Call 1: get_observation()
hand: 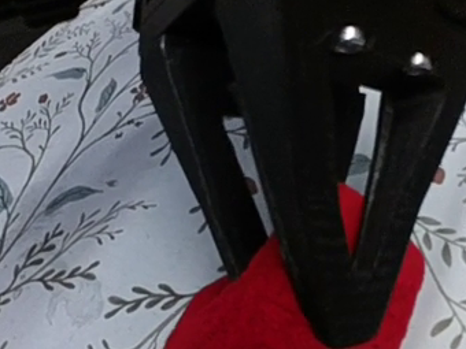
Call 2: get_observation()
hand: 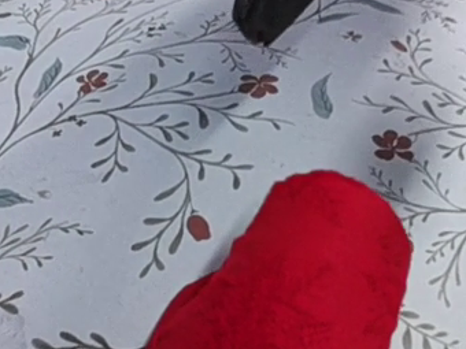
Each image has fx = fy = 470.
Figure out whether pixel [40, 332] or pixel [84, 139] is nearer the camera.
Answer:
Weighing pixel [84, 139] against pixel [40, 332] for camera distance, the nearer is pixel [40, 332].
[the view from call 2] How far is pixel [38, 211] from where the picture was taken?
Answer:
The photo places pixel [38, 211] at a depth of 15.2cm.
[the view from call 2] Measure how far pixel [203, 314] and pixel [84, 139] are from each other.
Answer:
The segment joining pixel [203, 314] and pixel [84, 139] has a length of 10.3cm.
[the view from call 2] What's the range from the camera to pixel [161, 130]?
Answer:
The distance between the camera and pixel [161, 130] comes out to 18.0cm.
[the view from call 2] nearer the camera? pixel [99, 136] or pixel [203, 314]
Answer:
Comparing pixel [99, 136] and pixel [203, 314], the smaller distance from the camera belongs to pixel [203, 314].
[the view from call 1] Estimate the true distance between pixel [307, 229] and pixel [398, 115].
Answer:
Straight-line distance, pixel [307, 229] to pixel [398, 115]: 3.9cm.
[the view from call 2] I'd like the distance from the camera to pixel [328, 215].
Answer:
Measured from the camera, pixel [328, 215] is 10.0cm away.
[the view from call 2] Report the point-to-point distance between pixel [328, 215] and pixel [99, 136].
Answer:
In the real scene, pixel [328, 215] and pixel [99, 136] are separated by 10.8cm, point to point.
